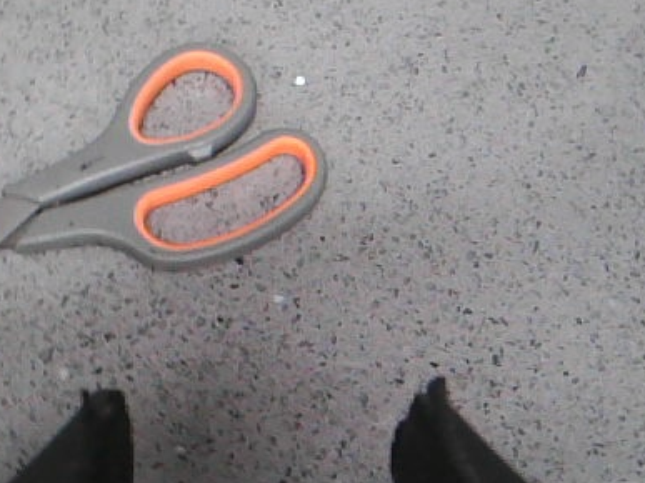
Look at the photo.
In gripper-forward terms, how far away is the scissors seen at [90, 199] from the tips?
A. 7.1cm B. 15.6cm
B
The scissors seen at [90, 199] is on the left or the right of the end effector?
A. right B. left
B
